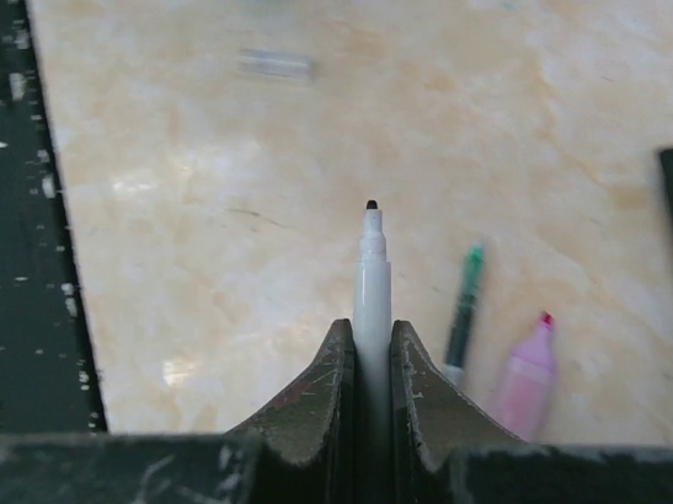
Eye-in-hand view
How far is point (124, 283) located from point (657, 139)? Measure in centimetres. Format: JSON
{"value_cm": 28.0}
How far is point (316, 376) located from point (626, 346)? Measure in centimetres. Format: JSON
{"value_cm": 19.4}
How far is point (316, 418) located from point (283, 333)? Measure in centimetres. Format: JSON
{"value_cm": 18.2}
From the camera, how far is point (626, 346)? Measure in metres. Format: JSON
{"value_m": 0.235}
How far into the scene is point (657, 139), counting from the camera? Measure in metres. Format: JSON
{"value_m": 0.254}
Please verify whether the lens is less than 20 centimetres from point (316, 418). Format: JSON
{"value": true}
